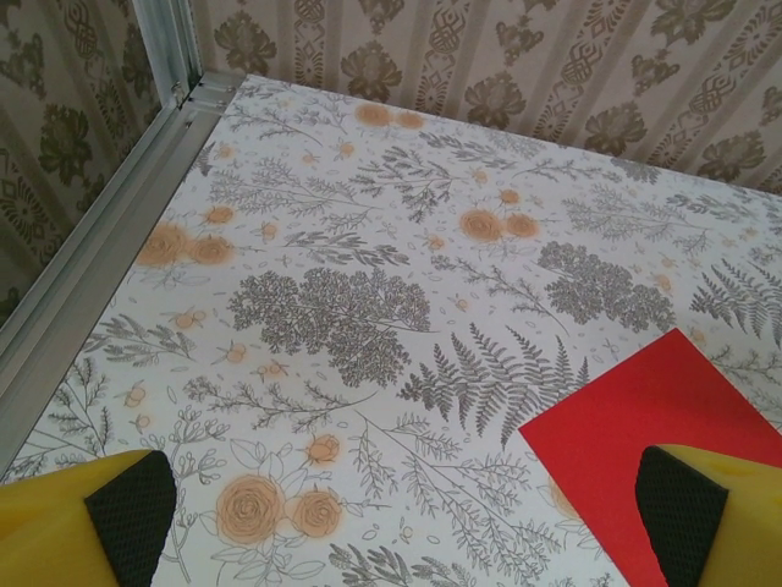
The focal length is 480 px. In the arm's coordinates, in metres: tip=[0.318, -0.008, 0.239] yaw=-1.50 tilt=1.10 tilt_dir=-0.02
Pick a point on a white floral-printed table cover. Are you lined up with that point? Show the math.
White floral-printed table cover: at (368, 286)
Spot straight below the gripper: (338, 584)
Gap right in the picture ≈ 0.011 m
Gap up in the picture ≈ 0.211 m
Picture right, in the arm's axes = (cos(yaw), sin(yaw)) = (cos(-1.50), sin(-1.50)) = (0.071, -0.997)
Picture up, in the arm's axes = (-sin(yaw), cos(yaw)) = (0.997, 0.071)
Move = gap right × picture right + gap up × picture up = 0.011 × (0.071, -0.997) + 0.211 × (0.997, 0.071) = (0.211, 0.004) m
Goal = tip + move = (0.318, -0.008) + (0.211, 0.004) = (0.529, -0.004) m
Length of the move = √(0.211² + 0.004²) = 0.211 m
Lined up (within 0.02 m)? 0.211 ≥ 0.02, so no
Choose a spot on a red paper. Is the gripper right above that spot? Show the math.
Red paper: at (666, 396)
Spot straight below the gripper: (338, 584)
Gap right in the picture ≈ 0.252 m
Gap up in the picture ≈ 0.128 m
Picture right, in the arm's axes = (cos(yaw), sin(yaw)) = (cos(-1.50), sin(-1.50)) = (0.071, -0.997)
Picture up, in the arm's axes = (-sin(yaw), cos(yaw)) = (0.997, 0.071)
Move = gap right × picture right + gap up × picture up = 0.252 × (0.071, -0.997) + 0.128 × (0.997, 0.071) = (0.146, -0.242) m
Goal = tip + move = (0.318, -0.008) + (0.146, -0.242) = (0.464, -0.250) m
Length of the move = √(0.146² + (-0.242)²) = 0.283 m
Lined up (within 0.02 m)? 0.283 ≥ 0.02, so no
